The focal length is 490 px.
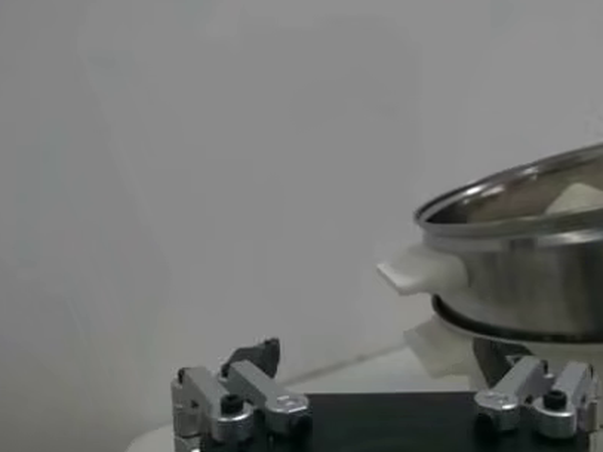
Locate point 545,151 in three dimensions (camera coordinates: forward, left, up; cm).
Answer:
(66.2, -34.9, 10.6)

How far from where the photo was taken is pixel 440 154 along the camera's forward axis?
2.166 ft

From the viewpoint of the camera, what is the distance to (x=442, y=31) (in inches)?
25.23

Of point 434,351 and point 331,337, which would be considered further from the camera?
point 331,337

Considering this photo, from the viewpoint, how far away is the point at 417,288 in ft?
1.01

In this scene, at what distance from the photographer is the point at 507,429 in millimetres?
145

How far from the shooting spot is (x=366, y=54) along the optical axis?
64.2cm

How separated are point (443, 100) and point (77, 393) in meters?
0.64

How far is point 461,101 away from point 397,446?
0.59 metres

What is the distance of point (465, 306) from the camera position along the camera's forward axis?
316 mm

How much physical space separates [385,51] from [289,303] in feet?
1.20

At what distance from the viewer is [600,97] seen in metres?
0.65

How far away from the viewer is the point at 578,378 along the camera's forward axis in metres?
0.16

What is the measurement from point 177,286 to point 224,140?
20.5 cm

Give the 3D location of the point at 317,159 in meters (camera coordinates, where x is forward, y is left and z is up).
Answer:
(0.657, -0.024, 0.089)

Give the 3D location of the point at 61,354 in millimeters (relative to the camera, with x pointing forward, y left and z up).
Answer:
(679, 317, -172)

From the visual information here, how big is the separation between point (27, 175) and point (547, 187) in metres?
0.62

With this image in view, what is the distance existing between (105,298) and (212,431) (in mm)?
563

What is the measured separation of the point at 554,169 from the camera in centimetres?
46.1

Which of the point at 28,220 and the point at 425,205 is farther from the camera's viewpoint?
the point at 28,220

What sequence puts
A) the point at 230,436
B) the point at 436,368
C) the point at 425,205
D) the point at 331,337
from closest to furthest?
the point at 230,436 < the point at 436,368 < the point at 425,205 < the point at 331,337

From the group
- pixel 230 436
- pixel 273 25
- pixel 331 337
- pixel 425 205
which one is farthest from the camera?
pixel 331 337
